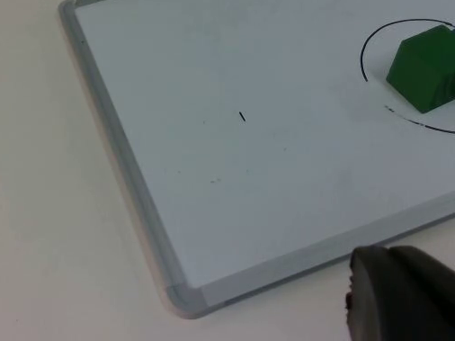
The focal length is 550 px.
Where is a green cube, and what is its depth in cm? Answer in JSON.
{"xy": [423, 70], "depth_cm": 48.0}
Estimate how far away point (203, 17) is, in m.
0.60
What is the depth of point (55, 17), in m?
0.62
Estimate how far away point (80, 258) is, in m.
0.42
